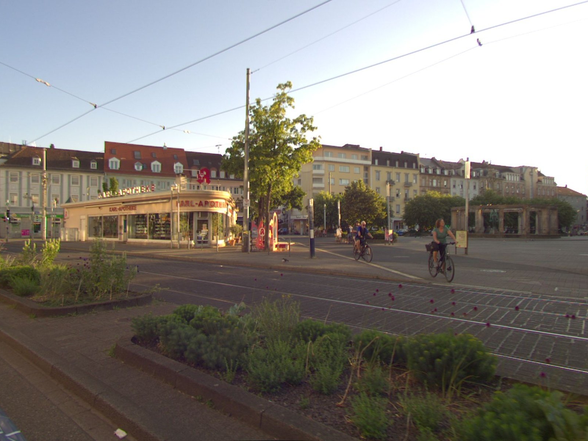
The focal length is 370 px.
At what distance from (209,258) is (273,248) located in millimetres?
4970

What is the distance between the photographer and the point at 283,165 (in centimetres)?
2388

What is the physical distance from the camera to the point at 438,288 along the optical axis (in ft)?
31.0

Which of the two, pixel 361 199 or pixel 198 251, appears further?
pixel 361 199

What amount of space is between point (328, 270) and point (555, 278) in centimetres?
692

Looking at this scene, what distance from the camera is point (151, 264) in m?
15.5

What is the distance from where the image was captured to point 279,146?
77.8ft

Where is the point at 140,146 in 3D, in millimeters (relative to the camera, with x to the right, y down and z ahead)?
(-31012, -14557, 72419)

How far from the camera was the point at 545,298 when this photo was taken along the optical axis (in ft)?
26.7

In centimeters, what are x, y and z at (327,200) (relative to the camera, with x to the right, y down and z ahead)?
(534, -316, 6017)

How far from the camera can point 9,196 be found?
57082 mm

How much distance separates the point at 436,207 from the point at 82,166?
2497 inches

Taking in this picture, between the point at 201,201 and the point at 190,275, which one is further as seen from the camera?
the point at 201,201

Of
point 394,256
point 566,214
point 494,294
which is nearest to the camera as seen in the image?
point 494,294

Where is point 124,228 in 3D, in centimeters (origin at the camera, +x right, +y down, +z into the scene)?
(-1516, 64, 3198)

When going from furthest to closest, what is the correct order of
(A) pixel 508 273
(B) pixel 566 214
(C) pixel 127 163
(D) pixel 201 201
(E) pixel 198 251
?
1. (B) pixel 566 214
2. (C) pixel 127 163
3. (D) pixel 201 201
4. (E) pixel 198 251
5. (A) pixel 508 273

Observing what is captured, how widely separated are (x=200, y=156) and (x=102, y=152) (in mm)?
19219

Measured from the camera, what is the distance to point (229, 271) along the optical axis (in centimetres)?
1281

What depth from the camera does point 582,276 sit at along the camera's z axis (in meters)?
12.0

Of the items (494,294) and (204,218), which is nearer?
(494,294)

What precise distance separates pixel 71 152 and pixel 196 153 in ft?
77.2

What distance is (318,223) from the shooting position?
5917 cm

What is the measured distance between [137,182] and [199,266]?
191 ft
